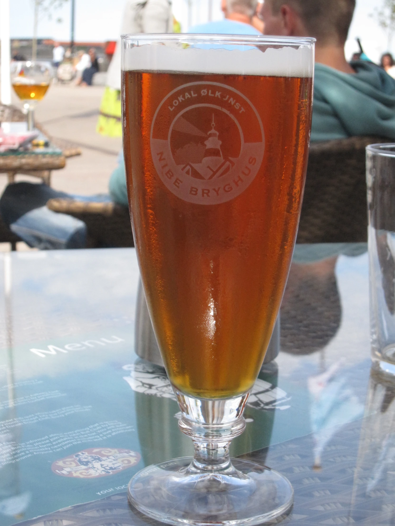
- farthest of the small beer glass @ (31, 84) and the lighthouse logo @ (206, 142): The small beer glass
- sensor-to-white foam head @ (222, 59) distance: 0.41 meters
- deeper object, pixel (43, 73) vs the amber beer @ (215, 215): Pixel (43, 73)
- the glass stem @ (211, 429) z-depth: 0.42 meters
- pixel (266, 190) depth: 0.41 meters
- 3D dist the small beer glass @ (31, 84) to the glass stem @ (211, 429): 1.90 meters
